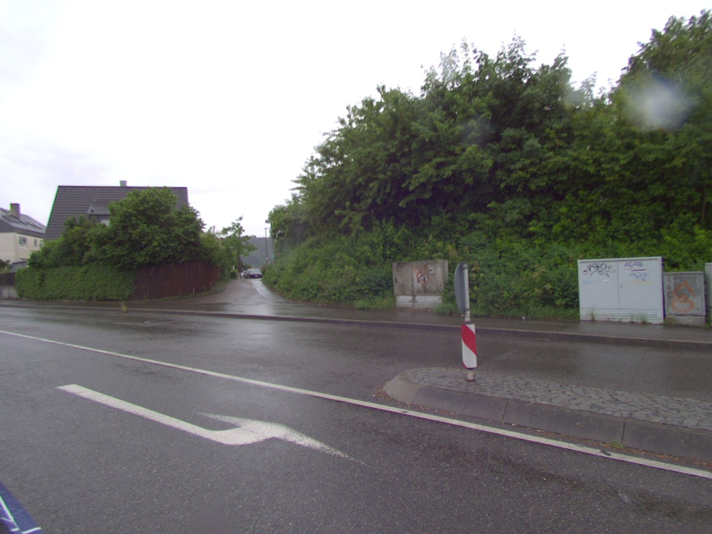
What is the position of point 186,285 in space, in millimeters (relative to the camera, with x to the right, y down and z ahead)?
(-8587, 915, 23063)

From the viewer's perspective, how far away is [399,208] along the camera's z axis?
722 inches

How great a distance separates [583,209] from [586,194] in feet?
1.53

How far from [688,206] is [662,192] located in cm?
137

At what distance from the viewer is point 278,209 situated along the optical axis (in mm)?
33516

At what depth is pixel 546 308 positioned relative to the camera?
12.3 metres

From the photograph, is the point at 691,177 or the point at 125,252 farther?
the point at 125,252

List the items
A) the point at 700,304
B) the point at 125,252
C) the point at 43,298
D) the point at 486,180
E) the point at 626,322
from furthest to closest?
the point at 43,298, the point at 125,252, the point at 486,180, the point at 626,322, the point at 700,304

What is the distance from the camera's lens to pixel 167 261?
22.4 m

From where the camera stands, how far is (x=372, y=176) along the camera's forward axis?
55.4 feet

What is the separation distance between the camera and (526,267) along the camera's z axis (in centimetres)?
1358

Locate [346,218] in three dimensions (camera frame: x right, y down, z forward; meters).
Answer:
(-0.42, -2.06, 19.78)

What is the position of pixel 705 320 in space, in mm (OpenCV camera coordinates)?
(7866, 1174, 10253)

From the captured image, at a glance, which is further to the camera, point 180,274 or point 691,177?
point 180,274

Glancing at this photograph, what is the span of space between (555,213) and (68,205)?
37585 millimetres

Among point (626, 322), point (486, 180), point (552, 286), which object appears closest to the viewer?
point (626, 322)

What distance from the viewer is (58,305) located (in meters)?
23.4

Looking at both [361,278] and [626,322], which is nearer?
[626,322]

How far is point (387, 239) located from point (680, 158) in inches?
359

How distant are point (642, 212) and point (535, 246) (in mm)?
3164

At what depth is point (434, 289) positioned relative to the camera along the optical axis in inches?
570

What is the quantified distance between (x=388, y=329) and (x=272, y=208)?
2376 cm

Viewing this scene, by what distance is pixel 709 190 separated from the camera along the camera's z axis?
43.0 ft
